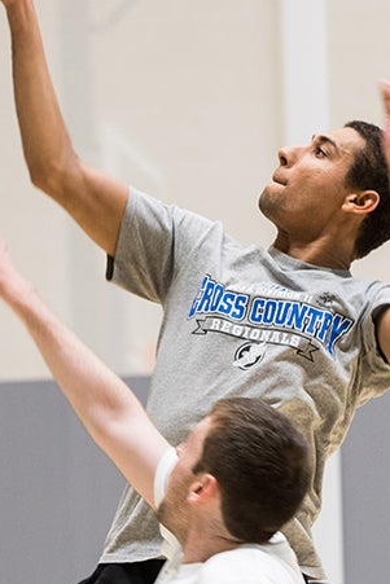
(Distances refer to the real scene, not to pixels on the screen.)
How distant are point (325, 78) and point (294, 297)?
5.36 metres

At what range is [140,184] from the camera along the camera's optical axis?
11223 mm

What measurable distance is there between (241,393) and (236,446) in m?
1.09

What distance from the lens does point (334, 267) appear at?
646cm

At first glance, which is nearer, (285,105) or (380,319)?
(380,319)

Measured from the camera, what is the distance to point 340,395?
6.02 meters

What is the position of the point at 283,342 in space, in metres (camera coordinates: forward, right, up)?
(5.90, 0.17, -0.10)

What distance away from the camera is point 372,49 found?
37.5 ft

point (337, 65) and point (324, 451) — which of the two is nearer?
point (324, 451)

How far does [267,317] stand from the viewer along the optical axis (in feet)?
19.6

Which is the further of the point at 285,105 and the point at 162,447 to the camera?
the point at 285,105

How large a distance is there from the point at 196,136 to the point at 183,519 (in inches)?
259

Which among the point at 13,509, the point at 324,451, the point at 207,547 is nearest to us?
the point at 207,547

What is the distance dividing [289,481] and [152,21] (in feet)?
22.6

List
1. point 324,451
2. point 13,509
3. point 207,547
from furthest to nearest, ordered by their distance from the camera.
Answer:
point 13,509 → point 324,451 → point 207,547

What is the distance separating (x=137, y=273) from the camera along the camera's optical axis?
637cm

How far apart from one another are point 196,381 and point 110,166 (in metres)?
5.34

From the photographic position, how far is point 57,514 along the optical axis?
35.4ft

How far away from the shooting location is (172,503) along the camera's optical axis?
491 cm

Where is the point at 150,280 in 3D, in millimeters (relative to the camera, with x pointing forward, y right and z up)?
(6383, -95, 25)

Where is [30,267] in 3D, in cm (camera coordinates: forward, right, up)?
(1112, -62, 9)

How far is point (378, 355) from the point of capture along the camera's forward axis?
6.14 metres

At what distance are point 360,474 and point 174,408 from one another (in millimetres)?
5012
